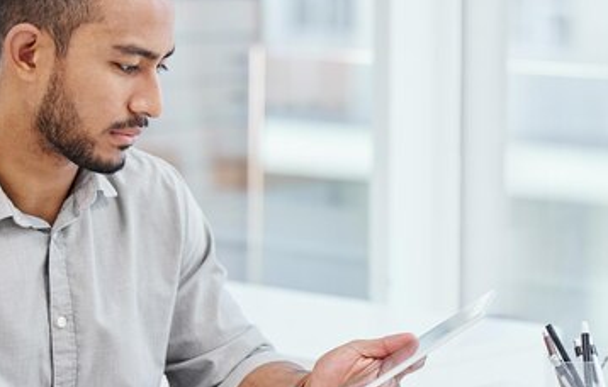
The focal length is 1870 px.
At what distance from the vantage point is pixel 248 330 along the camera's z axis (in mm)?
2408

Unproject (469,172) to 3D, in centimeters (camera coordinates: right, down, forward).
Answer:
(39, -5, 436)

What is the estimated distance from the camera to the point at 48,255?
7.05 ft

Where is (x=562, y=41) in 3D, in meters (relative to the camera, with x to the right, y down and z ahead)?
(2.48, -1.45, 17.84)

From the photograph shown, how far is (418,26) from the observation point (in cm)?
432

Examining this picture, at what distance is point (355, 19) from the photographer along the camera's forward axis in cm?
1804

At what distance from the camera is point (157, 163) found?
2352mm

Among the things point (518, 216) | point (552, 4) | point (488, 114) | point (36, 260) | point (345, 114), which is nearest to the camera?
point (36, 260)

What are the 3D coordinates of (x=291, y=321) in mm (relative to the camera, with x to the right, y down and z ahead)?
(-20, 204, 2973)

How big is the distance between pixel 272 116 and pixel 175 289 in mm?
13359

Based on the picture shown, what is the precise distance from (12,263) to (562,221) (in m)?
6.52

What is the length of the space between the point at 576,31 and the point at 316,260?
11124mm

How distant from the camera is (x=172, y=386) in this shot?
2445 mm

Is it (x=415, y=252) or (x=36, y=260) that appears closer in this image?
(x=36, y=260)

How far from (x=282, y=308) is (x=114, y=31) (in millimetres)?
1083

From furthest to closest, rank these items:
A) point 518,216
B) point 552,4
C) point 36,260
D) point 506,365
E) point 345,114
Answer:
1. point 552,4
2. point 345,114
3. point 518,216
4. point 506,365
5. point 36,260

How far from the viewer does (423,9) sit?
14.2 ft

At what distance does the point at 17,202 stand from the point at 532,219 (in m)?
5.30

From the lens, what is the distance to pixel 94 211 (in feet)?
7.35

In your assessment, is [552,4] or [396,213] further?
[552,4]

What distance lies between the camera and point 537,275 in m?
6.52

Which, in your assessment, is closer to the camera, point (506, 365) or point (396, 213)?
point (506, 365)

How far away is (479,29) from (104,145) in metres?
2.30
